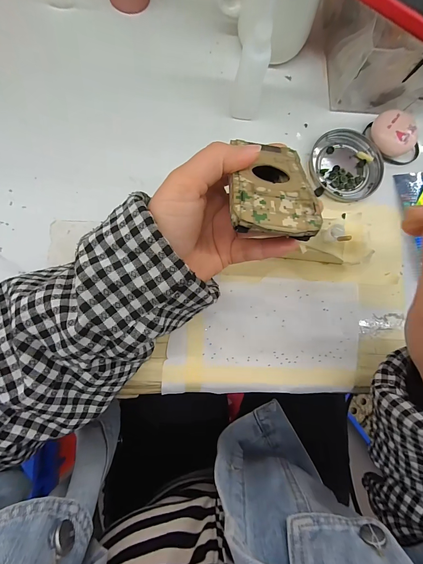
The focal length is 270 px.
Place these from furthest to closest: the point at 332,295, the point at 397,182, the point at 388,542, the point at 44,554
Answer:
the point at 397,182, the point at 332,295, the point at 388,542, the point at 44,554

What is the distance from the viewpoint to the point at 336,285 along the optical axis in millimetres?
273

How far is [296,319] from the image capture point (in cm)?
26.5

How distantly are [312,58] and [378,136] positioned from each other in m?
0.121

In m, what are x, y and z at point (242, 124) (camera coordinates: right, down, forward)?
(0.034, -0.172, 0.294)

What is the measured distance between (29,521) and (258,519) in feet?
0.539

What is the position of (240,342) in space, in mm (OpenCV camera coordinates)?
(28, 58, 257)

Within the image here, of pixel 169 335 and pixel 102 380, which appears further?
pixel 169 335

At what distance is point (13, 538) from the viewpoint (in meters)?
0.149

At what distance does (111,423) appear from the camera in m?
0.325

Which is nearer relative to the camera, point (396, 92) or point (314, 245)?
point (314, 245)

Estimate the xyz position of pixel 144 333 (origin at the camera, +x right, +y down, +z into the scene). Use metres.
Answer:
(-0.040, 0.031, 0.161)

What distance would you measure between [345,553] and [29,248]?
34.3 centimetres

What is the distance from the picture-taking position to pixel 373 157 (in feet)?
0.962

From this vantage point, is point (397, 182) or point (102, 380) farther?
point (397, 182)

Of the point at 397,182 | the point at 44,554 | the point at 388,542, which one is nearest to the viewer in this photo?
the point at 44,554

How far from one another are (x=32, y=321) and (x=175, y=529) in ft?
0.608

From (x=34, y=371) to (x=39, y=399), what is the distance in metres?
0.020

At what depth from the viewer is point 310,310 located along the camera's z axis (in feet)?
0.880

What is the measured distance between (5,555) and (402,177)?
1.451 feet

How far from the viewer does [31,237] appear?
25.4 centimetres

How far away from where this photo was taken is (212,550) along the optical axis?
18.6 cm

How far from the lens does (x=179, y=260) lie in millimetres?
149
